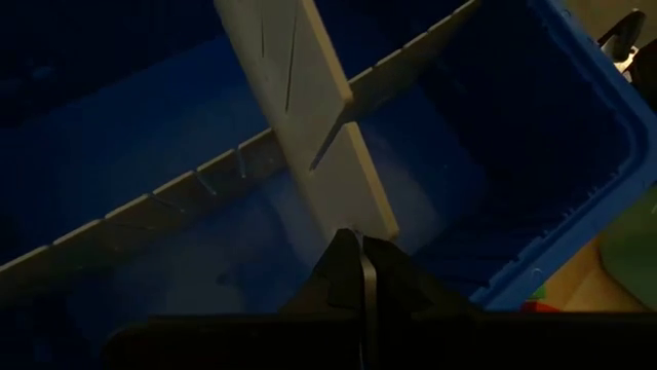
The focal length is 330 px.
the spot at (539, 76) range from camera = 27.5 cm.
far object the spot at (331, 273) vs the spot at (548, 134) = The spot at (548, 134).
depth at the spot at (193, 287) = 30.9 cm.
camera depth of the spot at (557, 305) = 42.5 cm.
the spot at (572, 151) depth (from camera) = 28.6 cm.
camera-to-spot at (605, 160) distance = 26.3 cm.
